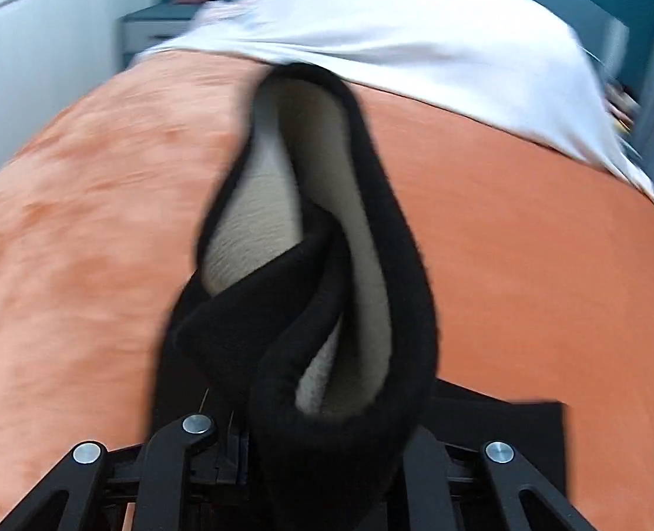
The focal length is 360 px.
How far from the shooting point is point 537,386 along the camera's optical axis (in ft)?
1.10

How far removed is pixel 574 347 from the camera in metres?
0.38

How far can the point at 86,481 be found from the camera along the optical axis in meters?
0.05

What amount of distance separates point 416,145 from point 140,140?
18.79 inches

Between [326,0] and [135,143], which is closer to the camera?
[135,143]

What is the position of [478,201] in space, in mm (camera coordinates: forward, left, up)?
(549, -247, 102)

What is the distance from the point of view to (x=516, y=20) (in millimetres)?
746

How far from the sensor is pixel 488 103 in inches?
32.02

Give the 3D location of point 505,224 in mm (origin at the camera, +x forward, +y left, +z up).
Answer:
(526, -284, 64)

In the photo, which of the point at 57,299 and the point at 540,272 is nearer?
the point at 57,299

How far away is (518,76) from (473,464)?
3.339 ft

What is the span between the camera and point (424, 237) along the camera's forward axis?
1.497 feet

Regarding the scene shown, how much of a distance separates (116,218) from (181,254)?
101 mm

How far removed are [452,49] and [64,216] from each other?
0.91 meters

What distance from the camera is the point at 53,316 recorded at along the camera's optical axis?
267 millimetres

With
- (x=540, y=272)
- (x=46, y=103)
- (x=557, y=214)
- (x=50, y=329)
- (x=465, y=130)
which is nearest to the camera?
(x=50, y=329)

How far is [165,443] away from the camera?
0.227 feet

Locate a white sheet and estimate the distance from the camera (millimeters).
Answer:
(412, 16), 764 millimeters
